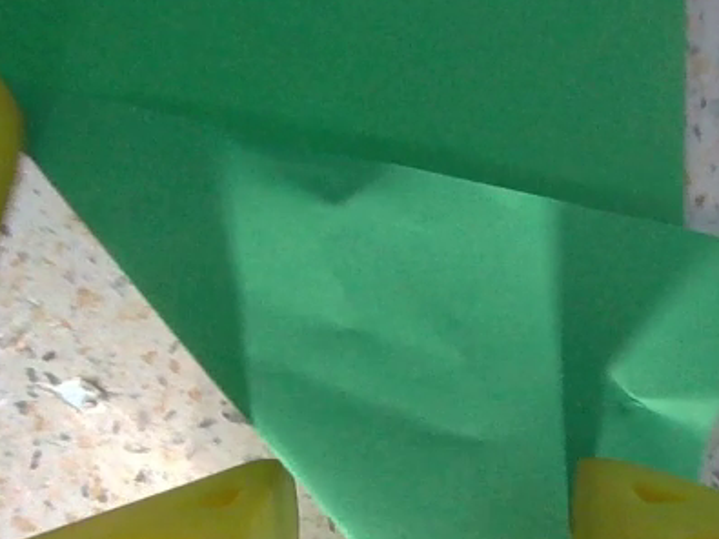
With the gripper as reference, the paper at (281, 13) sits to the left.
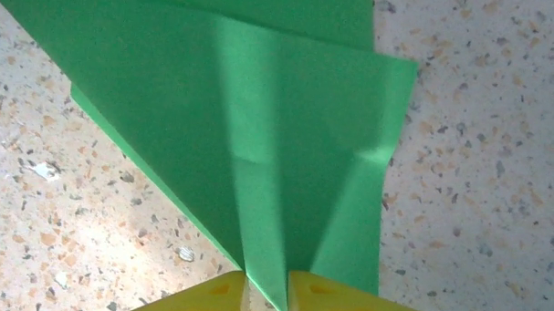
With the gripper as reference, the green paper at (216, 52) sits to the left.
